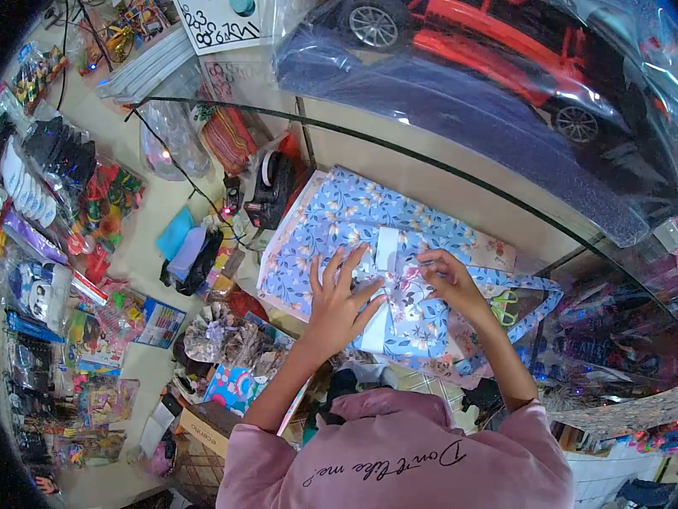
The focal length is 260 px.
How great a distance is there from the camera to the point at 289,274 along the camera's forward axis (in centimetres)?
52.8

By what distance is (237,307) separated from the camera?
118.4cm

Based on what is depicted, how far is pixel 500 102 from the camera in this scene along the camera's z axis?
8.9 cm

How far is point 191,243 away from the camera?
1.013 m

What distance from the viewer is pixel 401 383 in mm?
1302

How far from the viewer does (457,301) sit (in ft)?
1.066

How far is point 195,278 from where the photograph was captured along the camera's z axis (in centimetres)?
97.9

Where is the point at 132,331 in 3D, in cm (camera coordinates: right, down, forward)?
(-89.3, 32.7, 81.8)

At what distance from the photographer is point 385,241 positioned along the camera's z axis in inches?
17.18

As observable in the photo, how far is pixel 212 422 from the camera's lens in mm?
660

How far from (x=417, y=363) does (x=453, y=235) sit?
277mm

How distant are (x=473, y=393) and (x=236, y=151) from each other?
5.360ft

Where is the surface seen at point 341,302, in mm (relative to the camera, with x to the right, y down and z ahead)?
(3, 63, 339)

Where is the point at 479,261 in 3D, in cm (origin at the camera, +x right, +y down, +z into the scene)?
(29.4, 1.5, 49.3)
